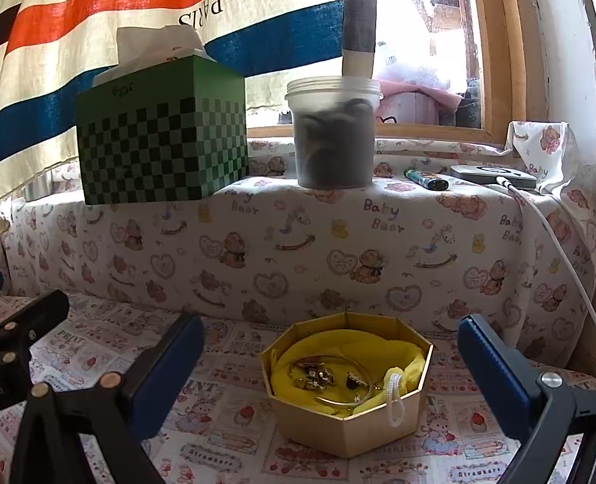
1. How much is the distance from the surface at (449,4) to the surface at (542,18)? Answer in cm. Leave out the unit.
16.0
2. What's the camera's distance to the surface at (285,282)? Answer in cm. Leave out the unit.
29.3
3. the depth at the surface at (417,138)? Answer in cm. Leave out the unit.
36.4
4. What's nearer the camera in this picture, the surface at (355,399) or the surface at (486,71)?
surface at (355,399)
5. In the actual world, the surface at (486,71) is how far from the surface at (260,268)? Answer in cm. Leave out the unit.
40.9
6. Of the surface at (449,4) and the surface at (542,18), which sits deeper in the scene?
surface at (449,4)
